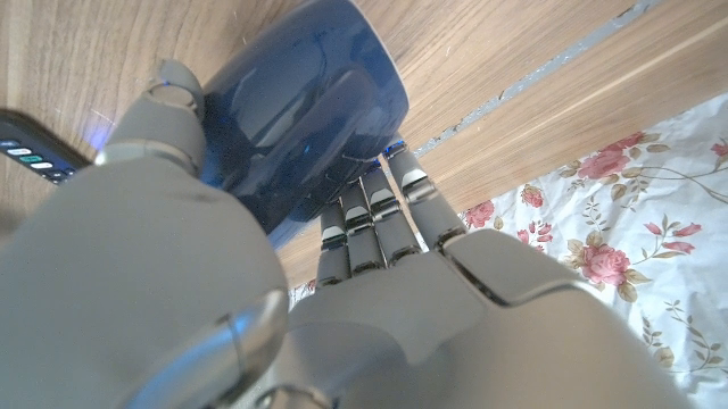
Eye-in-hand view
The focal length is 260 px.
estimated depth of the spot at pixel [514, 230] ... 0.471 m.
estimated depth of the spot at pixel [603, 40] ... 0.255 m.
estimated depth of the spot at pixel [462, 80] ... 0.267 m.
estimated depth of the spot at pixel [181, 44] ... 0.197 m.
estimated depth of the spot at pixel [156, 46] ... 0.195 m.
